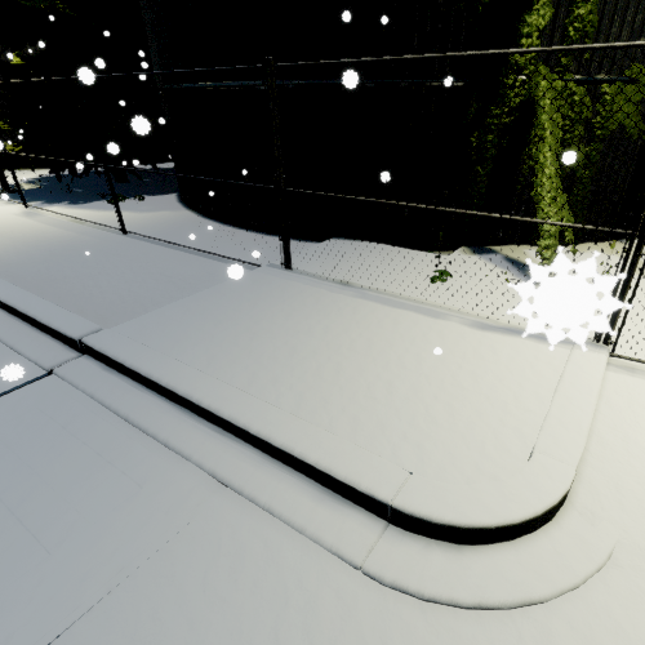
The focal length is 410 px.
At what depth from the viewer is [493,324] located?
5.16m

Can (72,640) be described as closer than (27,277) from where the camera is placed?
Yes

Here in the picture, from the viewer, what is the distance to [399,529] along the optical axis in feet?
9.45

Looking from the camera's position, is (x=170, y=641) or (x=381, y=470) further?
(x=381, y=470)

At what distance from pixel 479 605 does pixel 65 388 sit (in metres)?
4.62

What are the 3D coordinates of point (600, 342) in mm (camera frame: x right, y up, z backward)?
(3253, -238, -4559)

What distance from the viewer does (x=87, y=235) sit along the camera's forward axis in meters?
10.2

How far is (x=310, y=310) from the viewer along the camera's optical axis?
18.8 feet

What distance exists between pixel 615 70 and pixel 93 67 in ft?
49.8

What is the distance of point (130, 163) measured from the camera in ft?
51.9

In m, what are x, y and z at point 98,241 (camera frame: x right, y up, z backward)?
(-4.89, 1.75, -9.67)

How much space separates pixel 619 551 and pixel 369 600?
5.84 feet

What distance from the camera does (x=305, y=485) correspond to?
329cm

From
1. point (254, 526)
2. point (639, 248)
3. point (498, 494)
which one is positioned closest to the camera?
point (498, 494)

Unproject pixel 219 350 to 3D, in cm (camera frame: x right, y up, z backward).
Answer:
(-116, -34, -489)

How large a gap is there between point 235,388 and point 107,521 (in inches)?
58.2

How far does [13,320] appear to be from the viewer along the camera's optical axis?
20.5 feet

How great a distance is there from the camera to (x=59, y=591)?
2.75 meters

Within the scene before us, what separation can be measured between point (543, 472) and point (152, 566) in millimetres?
2899

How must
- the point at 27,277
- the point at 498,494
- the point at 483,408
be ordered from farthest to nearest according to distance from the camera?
the point at 27,277 → the point at 483,408 → the point at 498,494

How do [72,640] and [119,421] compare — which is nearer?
[72,640]

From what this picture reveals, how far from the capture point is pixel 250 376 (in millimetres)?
4379

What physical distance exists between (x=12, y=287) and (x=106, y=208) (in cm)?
660
